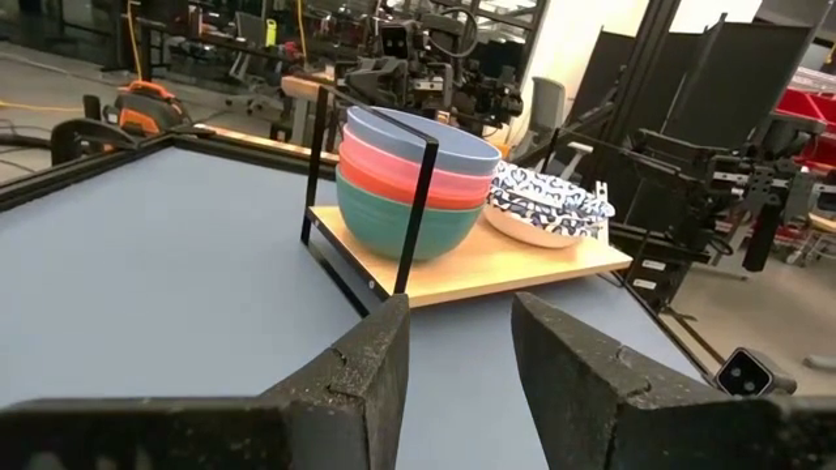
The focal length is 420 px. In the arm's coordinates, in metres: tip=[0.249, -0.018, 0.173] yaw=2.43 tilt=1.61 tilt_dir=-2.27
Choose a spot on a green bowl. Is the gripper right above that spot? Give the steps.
Green bowl: at (375, 216)
Where the gripper would land: below the image
Offset right in the image ≈ -0.039 m
Offset up in the image ≈ 0.255 m
Image right, in the arm's axes = (cos(yaw), sin(yaw)) = (cos(2.43), sin(2.43)) = (-0.757, 0.653)
Image up, in the arm's axes = (-sin(yaw), cos(yaw)) = (-0.653, -0.757)
Move = offset right × image right + offset up × image up = -0.039 × (-0.757, 0.653) + 0.255 × (-0.653, -0.757) = (-0.137, -0.219) m
Target = tip + move = (0.249, -0.018) + (-0.137, -0.219) = (0.112, -0.237) m
Distance to move = √((-0.137)² + (-0.219)²) = 0.258 m
Lined up (within 0.02 m)? 0.258 ≥ 0.02, so no
